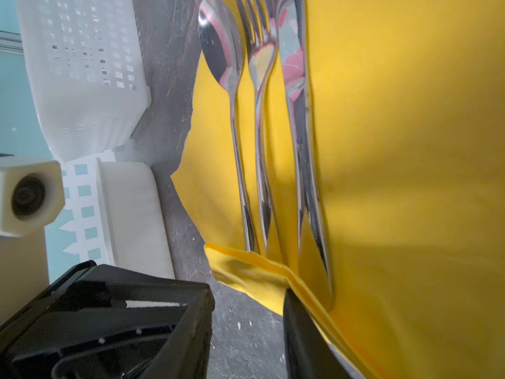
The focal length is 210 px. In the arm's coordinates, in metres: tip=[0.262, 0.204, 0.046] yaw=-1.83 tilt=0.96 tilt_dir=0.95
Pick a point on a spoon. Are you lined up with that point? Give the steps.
Spoon: at (217, 28)
Where the gripper would land if lowered straight down: (279, 285)
Error right in the image ~ -0.045 m
Error up in the image ~ 0.124 m
Image right, in the arm's axes = (cos(yaw), sin(yaw)) = (cos(-1.83), sin(-1.83)) = (-0.256, -0.967)
Image up, in the arm's axes = (-sin(yaw), cos(yaw)) = (0.967, -0.256)
Move = error right * image right + error up * image up = -0.045 * (-0.256, -0.967) + 0.124 * (0.967, -0.256) = (0.131, 0.012) m
Target = tip + move = (0.262, 0.204) + (0.131, 0.012) = (0.393, 0.216) m
Distance to move = sqrt(0.131**2 + 0.012**2) = 0.132 m
Lined up (within 0.02 m)? 0.132 >= 0.02, so no
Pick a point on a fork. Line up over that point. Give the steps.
Fork: at (257, 12)
Where the gripper would land if lowered straight down: (279, 285)
Error right in the image ~ -0.025 m
Error up in the image ~ 0.127 m
Image right, in the arm's axes = (cos(yaw), sin(yaw)) = (cos(-1.83), sin(-1.83)) = (-0.256, -0.967)
Image up, in the arm's axes = (-sin(yaw), cos(yaw)) = (0.967, -0.256)
Move = error right * image right + error up * image up = -0.025 * (-0.256, -0.967) + 0.127 * (0.967, -0.256) = (0.129, -0.008) m
Target = tip + move = (0.262, 0.204) + (0.129, -0.008) = (0.391, 0.196) m
Distance to move = sqrt(0.129**2 + (-0.008)**2) = 0.129 m
Lined up before moving (within 0.02 m)? 0.129 >= 0.02, so no
